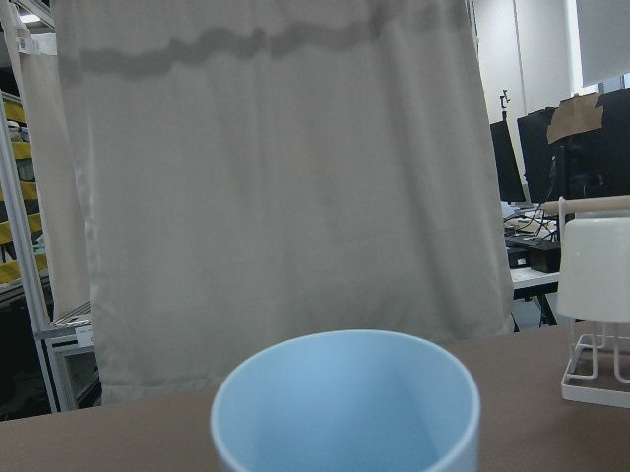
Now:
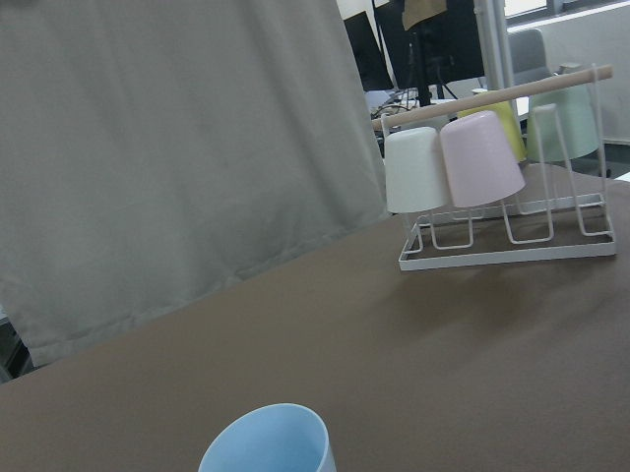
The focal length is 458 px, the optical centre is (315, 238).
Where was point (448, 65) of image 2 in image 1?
[595, 184]
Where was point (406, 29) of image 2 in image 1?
[549, 142]
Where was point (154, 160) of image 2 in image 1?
[271, 223]
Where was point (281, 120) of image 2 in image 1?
[405, 207]
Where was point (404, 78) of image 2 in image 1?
[540, 190]
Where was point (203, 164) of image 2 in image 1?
[317, 236]
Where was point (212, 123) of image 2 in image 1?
[335, 197]
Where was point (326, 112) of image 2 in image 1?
[455, 207]
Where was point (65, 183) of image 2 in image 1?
[184, 228]
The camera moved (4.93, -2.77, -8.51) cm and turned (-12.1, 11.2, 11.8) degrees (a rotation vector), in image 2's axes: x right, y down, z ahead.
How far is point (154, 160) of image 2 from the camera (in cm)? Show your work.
Same point in image 1: (271, 223)
Lens distortion: small
With the camera's turn undone = (271, 223) rotated by (12.1, -11.2, -11.8) degrees = (163, 142)
Parallax in y = 142 - 160 = -18 px
Pixels from centre = 142 - 238 = -96 px
Depth = (focal length * move down - pixels from centre * move ahead) / parallax = (458 * (-2.77) - (-96) * (-8.51)) / (-18) = (-1268.66 - 816.96) / (-18) = -2085.62 / (-18) = 115.9 cm
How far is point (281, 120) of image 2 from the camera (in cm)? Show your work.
Same point in image 1: (405, 207)
Lens distortion: small
With the camera's turn undone = (405, 207) rotated by (12.1, -11.2, -11.8) degrees = (298, 100)
Parallax in y = 100 - 120 = -20 px
Pixels from centre = 100 - 238 = -138 px
Depth = (focal length * move down - pixels from centre * move ahead) / parallax = (458 * (-2.77) - (-138) * (-8.51)) / (-20) = (-1268.66 - 1174.38) / (-20) = -2443.04 / (-20) = 122.2 cm
